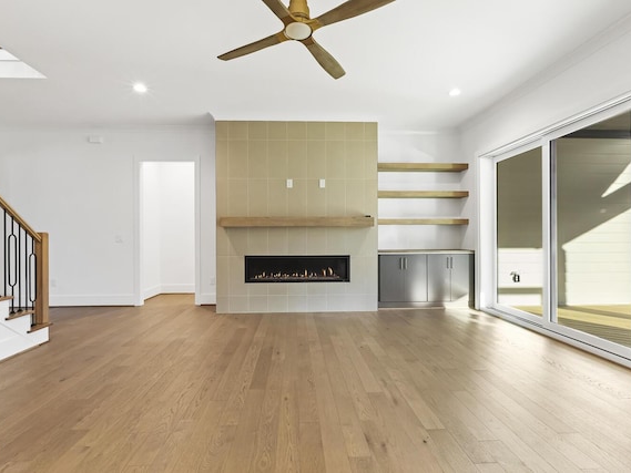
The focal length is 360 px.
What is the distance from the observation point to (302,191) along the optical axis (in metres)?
4.93

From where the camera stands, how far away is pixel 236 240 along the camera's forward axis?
4.85m

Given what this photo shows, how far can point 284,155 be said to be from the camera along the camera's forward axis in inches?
193

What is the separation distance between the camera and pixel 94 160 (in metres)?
5.37

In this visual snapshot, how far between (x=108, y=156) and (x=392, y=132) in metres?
4.37

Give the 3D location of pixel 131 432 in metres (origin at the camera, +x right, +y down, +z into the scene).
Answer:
(-0.96, 1.03, 1.85)

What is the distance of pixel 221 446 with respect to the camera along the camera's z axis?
173 cm

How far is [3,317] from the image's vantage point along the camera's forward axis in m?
3.02

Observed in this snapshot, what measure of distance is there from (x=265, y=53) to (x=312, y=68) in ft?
1.67

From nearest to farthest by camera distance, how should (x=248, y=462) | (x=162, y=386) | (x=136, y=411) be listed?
1. (x=248, y=462)
2. (x=136, y=411)
3. (x=162, y=386)

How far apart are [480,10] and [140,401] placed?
3.55 metres

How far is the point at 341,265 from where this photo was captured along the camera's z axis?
5.08 meters

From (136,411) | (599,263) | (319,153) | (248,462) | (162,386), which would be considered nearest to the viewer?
(248,462)

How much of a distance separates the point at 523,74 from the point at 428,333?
2.84 m

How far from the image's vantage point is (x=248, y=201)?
4.86 m

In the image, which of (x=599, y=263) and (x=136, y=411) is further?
(x=599, y=263)

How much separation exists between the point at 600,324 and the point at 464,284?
1948mm

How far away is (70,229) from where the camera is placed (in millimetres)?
5331

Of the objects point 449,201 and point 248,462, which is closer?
point 248,462

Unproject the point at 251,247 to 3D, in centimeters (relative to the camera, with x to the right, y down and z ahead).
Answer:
(-88, 15, 487)

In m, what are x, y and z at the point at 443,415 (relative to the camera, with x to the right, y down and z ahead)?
(0.72, 1.02, 2.05)

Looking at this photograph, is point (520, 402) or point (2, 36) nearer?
point (520, 402)

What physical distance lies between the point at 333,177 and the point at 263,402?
337 cm
